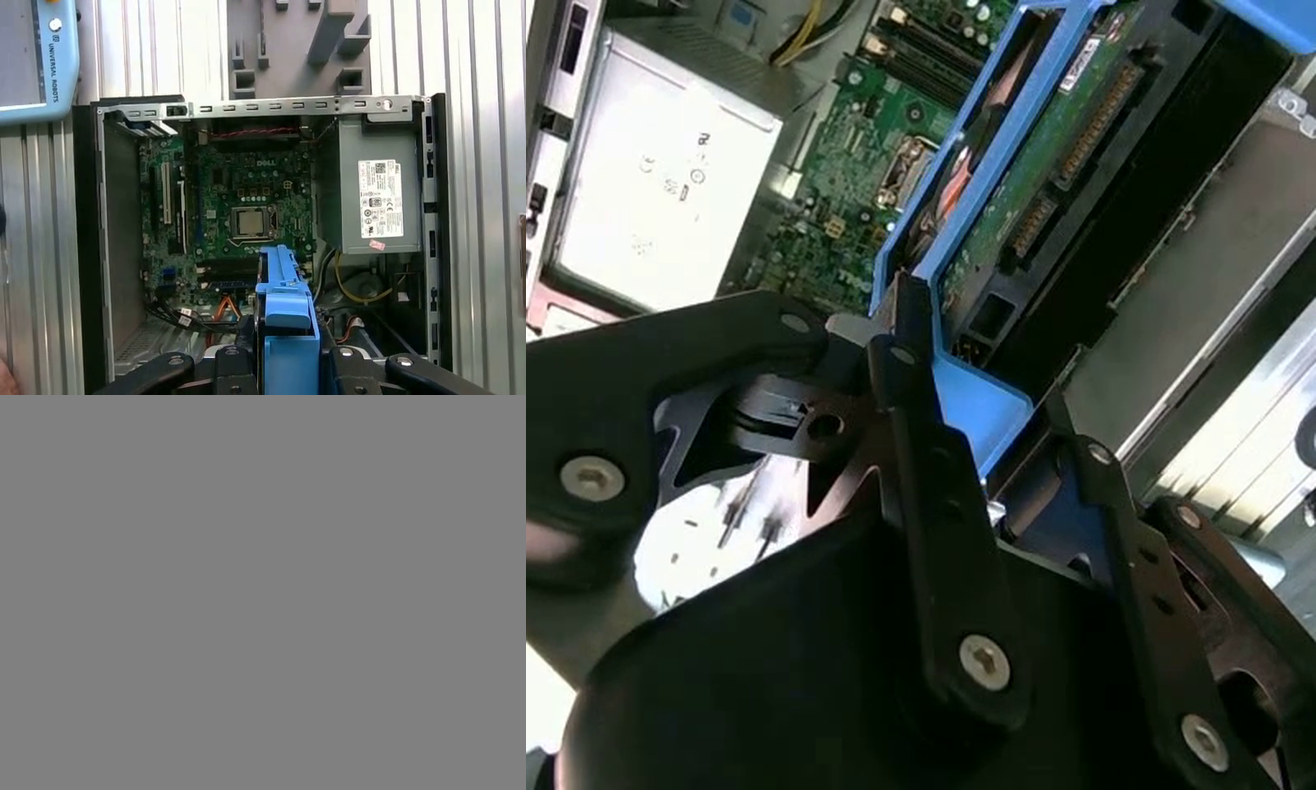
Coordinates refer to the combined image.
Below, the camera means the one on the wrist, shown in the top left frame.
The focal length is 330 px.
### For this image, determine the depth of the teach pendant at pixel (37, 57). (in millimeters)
The teach pendant at pixel (37, 57) sits about 441 millimeters away.

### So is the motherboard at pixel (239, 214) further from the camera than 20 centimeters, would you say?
Yes

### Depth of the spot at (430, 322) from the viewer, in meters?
That's 0.318 meters.

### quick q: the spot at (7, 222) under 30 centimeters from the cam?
No

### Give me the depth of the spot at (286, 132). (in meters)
About 0.325 meters.

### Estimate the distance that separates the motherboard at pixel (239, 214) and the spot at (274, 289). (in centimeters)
Estimated: 31.6 centimeters.

